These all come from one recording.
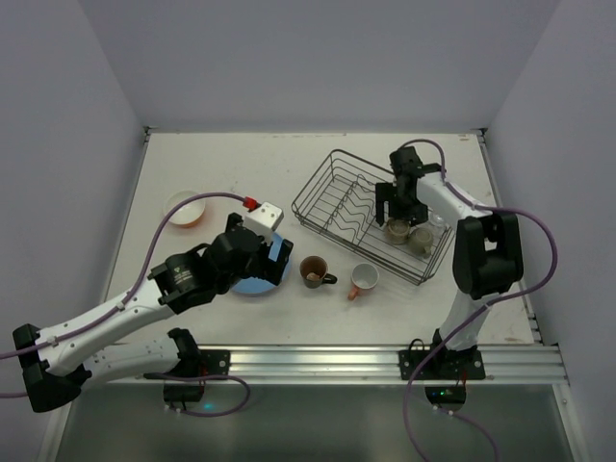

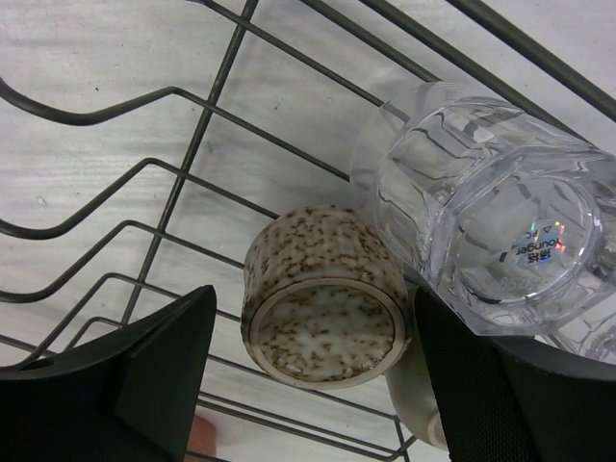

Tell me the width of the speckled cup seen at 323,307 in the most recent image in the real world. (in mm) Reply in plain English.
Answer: Somewhere near 57 millimeters.
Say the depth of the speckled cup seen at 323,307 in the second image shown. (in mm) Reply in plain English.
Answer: Roughly 134 millimeters.
